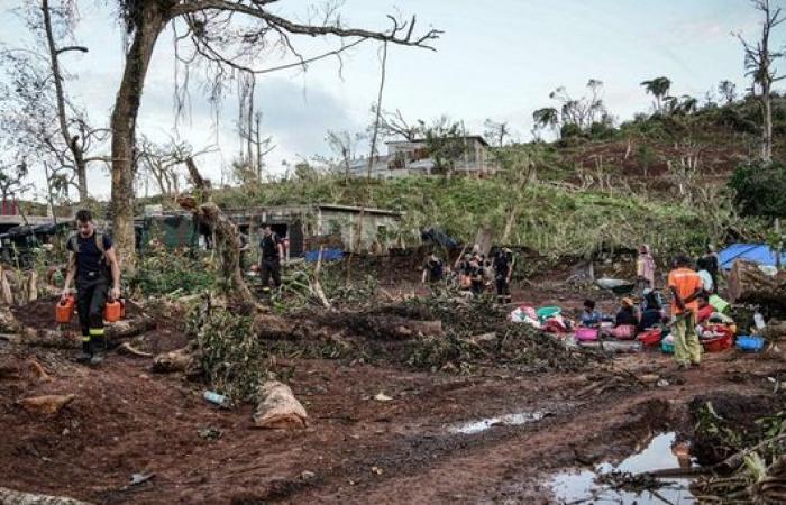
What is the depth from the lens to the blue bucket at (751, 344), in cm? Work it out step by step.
Edge pixels: (735, 343), (764, 344)
Actual size across the view: about 37.7 cm
Size in pixels = sqrt((764 - 735)^2 + (344 - 343)^2) = 29 px
Focal length: about 750 px
Depth = focal length * actual size / size in pixels = 750 * 37.7 / 29 = 975.0 cm
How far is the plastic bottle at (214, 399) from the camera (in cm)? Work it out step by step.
Edge pixels: (202, 394), (228, 403)
Actual size across the view: about 25.2 cm
Size in pixels = sqrt((228 - 202)^2 + (403 - 394)^2) = 28 px
Depth = focal length * actual size / size in pixels = 750 * 25.2 / 28 = 675.0 cm
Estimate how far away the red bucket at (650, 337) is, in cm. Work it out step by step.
Edge pixels: (636, 337), (662, 337)
Actual size across the view: about 38.3 cm
Size in pixels = 662 - 636 = 26 px
Depth = focal length * actual size / size in pixels = 750 * 38.3 / 26 = 1104.8 cm
